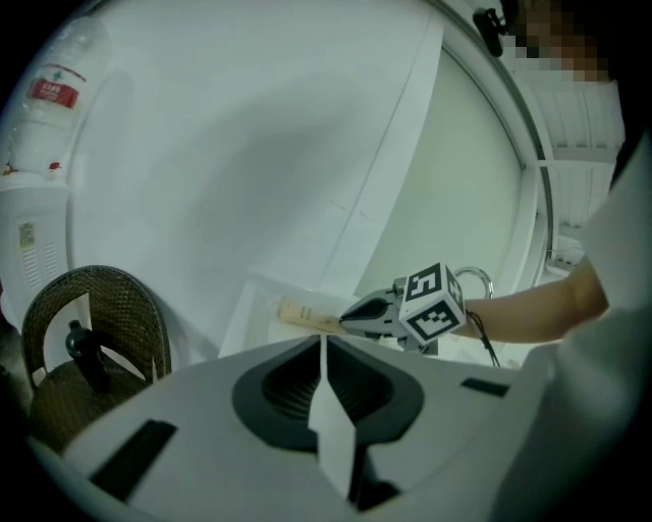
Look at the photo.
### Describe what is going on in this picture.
A person's arm reaches in from the right, with a gripper carrying a cube of black and white square markers close to a tan packet in a pale container. Another gripper's dark jaws show at the bottom of the view. The room has white walls, with a woven chair and a large clear bottle on the left.

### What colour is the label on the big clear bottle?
Red, with some white

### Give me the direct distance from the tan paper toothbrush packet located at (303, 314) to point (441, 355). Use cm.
about 55.3 cm

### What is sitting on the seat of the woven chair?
A dark, bottle-shaped object

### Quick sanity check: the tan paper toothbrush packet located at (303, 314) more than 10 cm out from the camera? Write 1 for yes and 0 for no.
1

